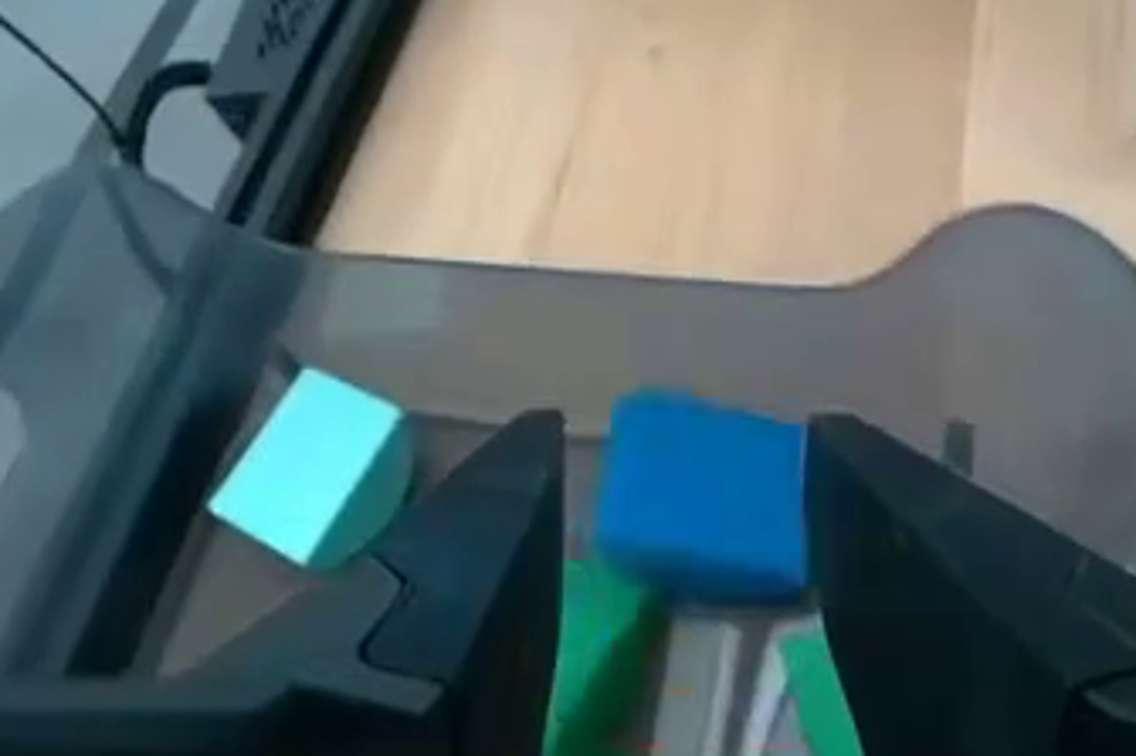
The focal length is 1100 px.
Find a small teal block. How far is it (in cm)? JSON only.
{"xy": [317, 489], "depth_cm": 22.0}
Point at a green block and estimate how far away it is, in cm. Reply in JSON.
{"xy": [608, 611], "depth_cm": 19.4}
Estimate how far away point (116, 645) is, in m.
0.231
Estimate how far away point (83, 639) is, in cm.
22.6
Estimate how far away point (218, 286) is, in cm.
23.1
